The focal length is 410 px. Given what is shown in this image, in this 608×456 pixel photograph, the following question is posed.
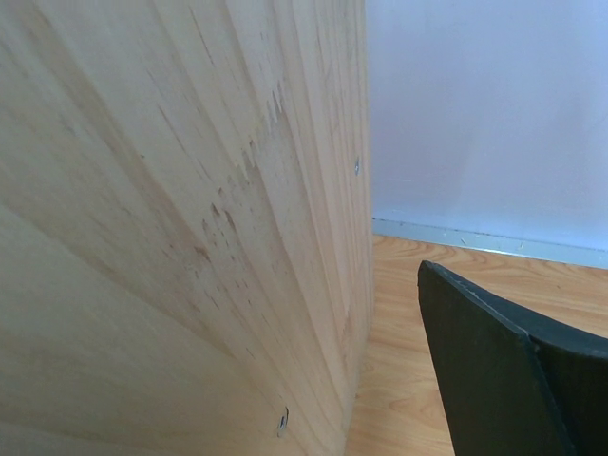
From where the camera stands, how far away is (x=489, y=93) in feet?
1.031

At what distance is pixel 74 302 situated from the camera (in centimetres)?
5.5

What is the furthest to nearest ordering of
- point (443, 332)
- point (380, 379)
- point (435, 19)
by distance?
point (380, 379) > point (435, 19) > point (443, 332)

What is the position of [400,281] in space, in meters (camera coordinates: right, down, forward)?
(0.096, 0.053, 0.406)

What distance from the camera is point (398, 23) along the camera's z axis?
0.292 metres

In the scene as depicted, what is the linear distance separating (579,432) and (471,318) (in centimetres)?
3.9

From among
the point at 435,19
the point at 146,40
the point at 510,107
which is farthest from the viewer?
the point at 510,107

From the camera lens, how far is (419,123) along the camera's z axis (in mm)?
353

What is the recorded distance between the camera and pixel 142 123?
0.062 m

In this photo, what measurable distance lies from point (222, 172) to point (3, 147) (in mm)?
45

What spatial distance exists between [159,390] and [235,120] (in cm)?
5.6

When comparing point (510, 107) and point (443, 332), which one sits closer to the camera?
point (443, 332)

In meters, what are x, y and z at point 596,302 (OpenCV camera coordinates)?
(0.260, 0.066, 0.364)

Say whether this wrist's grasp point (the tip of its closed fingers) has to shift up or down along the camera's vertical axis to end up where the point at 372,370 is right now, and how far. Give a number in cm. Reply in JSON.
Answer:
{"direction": "down", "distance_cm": 10.6}

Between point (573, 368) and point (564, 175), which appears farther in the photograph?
point (564, 175)

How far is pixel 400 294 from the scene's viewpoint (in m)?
0.397

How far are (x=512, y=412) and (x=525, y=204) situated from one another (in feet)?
1.148

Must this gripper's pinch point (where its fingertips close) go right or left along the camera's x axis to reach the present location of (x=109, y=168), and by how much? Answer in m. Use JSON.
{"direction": "left", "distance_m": 0.019}

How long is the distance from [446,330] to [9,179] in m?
0.112

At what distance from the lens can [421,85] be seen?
1.067 ft

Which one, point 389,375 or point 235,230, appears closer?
point 235,230

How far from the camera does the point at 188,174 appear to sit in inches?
2.95

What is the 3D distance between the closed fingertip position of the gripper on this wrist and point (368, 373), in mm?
240

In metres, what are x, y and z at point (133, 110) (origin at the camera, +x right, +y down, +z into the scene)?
(-0.025, -0.017, 0.060)

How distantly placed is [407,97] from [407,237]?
15.8cm

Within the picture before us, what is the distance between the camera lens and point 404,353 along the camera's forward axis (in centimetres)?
36.0

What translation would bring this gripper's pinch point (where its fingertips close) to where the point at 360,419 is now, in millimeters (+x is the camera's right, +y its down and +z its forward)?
(54, 138, 182)
